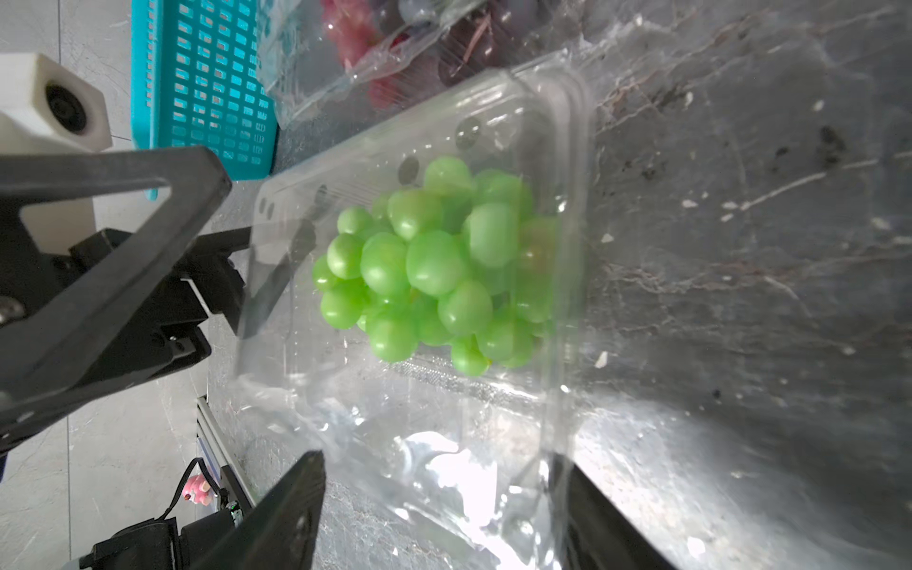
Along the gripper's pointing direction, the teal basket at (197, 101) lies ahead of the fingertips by 247 millimetres.
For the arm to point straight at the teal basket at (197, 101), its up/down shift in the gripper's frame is 97 millimetres up.
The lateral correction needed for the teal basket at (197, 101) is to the left.
